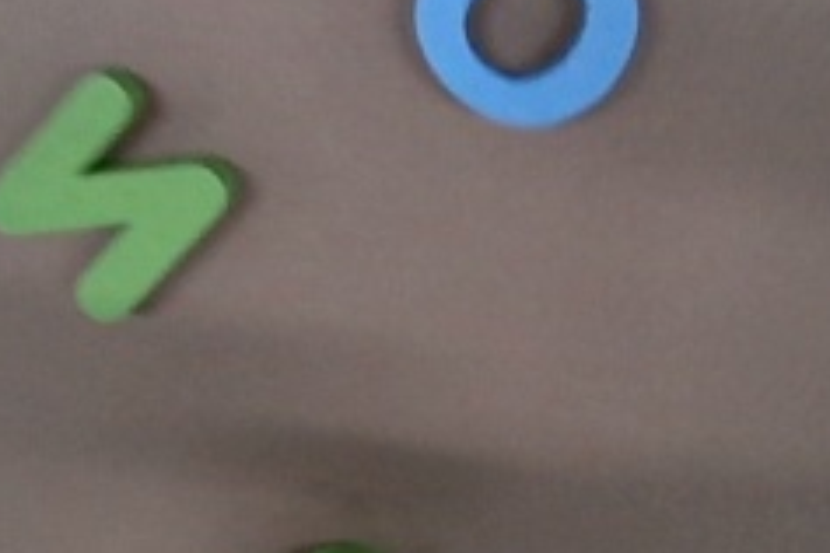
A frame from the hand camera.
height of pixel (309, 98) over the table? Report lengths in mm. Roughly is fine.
about 0 mm

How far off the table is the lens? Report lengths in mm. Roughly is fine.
about 212 mm

